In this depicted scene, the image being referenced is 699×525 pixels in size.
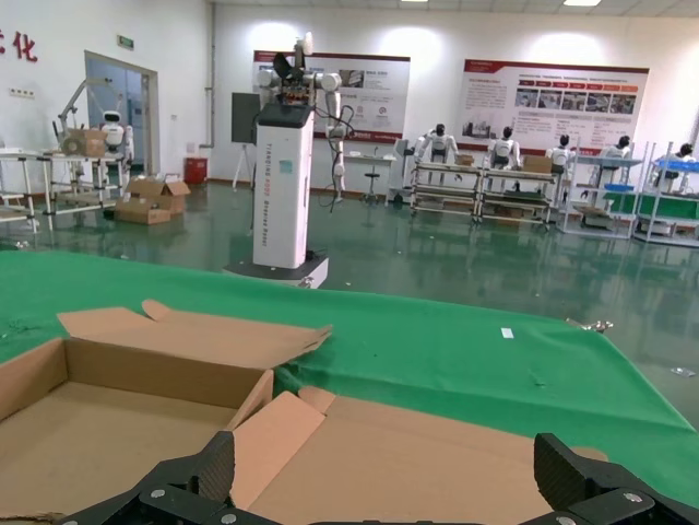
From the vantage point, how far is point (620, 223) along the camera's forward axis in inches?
219.97

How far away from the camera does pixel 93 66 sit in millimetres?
5239

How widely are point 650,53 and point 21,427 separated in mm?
7441

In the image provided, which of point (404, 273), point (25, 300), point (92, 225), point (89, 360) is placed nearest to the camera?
point (89, 360)

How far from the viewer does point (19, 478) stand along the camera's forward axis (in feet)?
1.14

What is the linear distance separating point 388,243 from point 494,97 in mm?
3143

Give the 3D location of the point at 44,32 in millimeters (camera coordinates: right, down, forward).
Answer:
(-3324, -2513, 4573)

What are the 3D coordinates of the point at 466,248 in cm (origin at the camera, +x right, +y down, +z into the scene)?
(121.9, -17.2, 454.1)

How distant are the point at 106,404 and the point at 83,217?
5.08 meters

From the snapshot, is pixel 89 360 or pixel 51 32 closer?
pixel 89 360

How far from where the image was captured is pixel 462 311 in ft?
2.54

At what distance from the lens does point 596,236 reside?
5.46 metres

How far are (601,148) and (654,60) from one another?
1.26 meters

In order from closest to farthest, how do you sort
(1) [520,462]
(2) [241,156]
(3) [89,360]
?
(1) [520,462]
(3) [89,360]
(2) [241,156]

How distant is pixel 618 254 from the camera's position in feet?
15.56

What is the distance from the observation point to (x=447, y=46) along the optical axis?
607.6cm

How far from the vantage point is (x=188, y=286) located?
815 mm

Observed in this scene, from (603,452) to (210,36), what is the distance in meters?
7.72

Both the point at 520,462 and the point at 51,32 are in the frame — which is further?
the point at 51,32

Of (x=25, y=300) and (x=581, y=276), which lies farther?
(x=581, y=276)

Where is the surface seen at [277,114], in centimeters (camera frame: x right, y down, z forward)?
(-42.6, -86.8, 246.2)

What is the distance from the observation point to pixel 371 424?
0.44m

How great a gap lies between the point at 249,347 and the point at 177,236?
4.05 metres
